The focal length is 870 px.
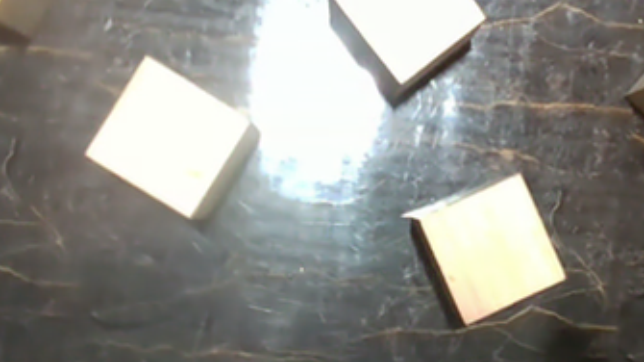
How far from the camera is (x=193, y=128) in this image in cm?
36.9

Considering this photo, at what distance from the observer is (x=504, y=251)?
367 millimetres

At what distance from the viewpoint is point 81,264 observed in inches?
16.47

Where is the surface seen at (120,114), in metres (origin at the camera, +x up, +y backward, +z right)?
(0.027, -0.370, -0.082)

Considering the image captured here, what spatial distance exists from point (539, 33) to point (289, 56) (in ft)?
0.40

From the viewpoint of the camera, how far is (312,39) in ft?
1.38

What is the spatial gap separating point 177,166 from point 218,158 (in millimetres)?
17

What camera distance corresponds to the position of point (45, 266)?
0.42 m

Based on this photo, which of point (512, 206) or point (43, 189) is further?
point (43, 189)

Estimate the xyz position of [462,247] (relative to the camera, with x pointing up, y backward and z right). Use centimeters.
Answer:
(-2.8, -36.7, 6.0)

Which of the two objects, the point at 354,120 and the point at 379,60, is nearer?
the point at 379,60

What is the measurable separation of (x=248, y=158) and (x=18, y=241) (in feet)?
0.37

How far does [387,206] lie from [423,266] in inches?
1.33

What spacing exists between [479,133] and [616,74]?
7.3 cm

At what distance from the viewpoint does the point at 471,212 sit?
1.205 ft

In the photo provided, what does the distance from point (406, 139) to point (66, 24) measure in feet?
0.55

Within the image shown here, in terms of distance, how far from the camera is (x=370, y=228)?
1.369 ft

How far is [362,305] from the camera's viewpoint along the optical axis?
41.6 centimetres

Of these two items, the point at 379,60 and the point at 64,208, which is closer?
the point at 379,60

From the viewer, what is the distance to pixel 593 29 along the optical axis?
1.372 feet

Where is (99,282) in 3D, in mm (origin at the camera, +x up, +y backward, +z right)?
(-48, -418, -104)
